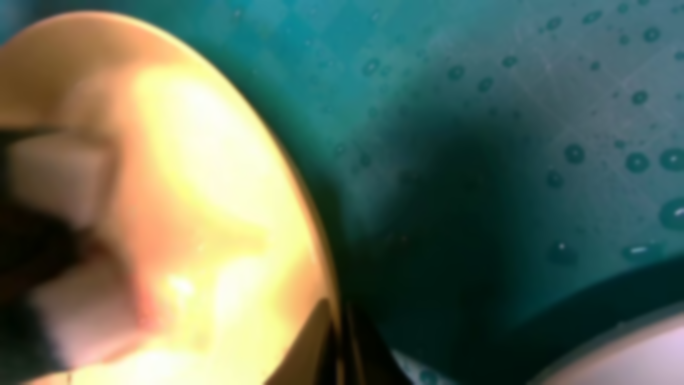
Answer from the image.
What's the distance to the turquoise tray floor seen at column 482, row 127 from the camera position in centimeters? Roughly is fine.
~8 cm
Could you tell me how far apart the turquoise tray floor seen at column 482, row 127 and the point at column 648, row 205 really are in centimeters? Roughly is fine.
~4 cm
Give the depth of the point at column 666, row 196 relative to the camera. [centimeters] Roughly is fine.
~7 cm
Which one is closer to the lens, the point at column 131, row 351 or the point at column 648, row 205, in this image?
the point at column 648, row 205
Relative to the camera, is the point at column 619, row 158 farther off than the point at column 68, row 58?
nope
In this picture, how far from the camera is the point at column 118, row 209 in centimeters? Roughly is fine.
~13 cm
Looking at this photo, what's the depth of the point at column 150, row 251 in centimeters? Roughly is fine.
~13 cm
